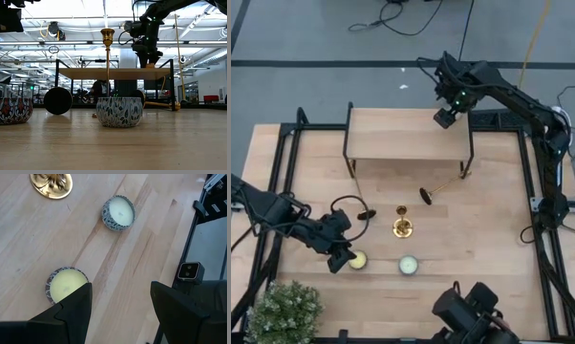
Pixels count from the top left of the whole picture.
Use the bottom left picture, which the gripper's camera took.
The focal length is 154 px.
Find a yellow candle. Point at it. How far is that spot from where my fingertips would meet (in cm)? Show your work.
Where the fingertips would meet: at (120, 287), depth ≈ 11.0 cm
Yellow candle: at (65, 285), depth ≈ 22.0 cm
Ahead = object depth - fingertip depth = 22.0 - 11.0 = 11.0 cm
Right of the fingertips ≈ -6.8 cm
Down from the fingertips ≈ 1.6 cm
Total distance = √(ahead² + right² + down²) = √(11.0² + (-6.8)² + 1.6²) = 13.0 cm
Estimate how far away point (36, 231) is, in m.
0.237
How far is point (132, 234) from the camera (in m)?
0.327
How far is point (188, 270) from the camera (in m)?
0.354
